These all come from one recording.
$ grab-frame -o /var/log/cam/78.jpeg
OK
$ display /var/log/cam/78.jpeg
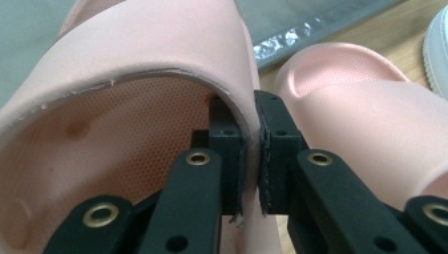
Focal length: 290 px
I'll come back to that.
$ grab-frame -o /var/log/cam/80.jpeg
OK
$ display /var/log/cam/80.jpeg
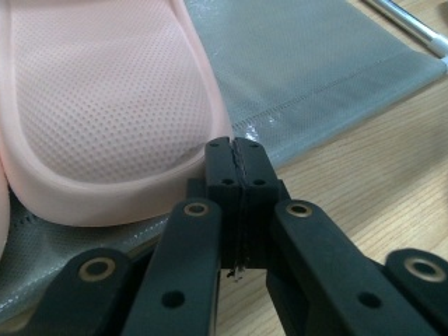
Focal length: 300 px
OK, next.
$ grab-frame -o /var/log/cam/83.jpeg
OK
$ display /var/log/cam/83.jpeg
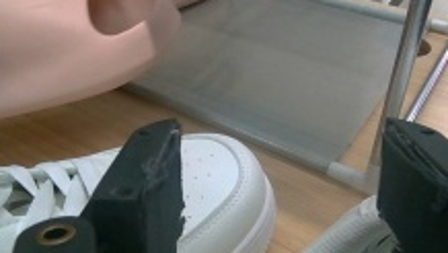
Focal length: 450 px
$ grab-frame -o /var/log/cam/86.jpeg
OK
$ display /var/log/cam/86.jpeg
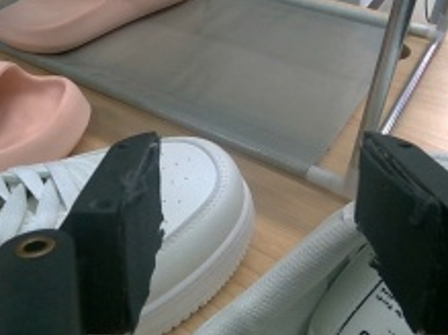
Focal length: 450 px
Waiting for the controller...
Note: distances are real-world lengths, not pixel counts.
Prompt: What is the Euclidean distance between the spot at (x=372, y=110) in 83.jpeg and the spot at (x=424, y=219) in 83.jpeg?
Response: Approx. 28.5 cm

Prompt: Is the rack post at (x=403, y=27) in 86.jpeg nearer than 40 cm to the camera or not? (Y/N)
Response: Y

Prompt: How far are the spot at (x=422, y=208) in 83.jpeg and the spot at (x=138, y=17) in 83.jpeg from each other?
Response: Approx. 28.2 cm

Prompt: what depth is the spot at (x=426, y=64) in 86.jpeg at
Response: Approx. 39.8 cm

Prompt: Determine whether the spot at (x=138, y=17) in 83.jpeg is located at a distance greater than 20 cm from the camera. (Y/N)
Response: Y

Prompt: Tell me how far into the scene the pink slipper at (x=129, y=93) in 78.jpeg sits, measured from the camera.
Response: Approx. 14.0 cm

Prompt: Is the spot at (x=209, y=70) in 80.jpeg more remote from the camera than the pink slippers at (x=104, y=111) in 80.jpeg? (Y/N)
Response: Y

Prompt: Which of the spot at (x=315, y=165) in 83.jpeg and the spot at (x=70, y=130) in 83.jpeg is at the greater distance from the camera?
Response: The spot at (x=70, y=130) in 83.jpeg

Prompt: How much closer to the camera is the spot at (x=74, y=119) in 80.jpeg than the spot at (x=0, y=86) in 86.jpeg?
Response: 19.6 cm

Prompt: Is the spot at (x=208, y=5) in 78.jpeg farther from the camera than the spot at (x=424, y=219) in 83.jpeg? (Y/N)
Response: Y

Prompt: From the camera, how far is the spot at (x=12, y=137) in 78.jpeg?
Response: Approx. 8.6 cm

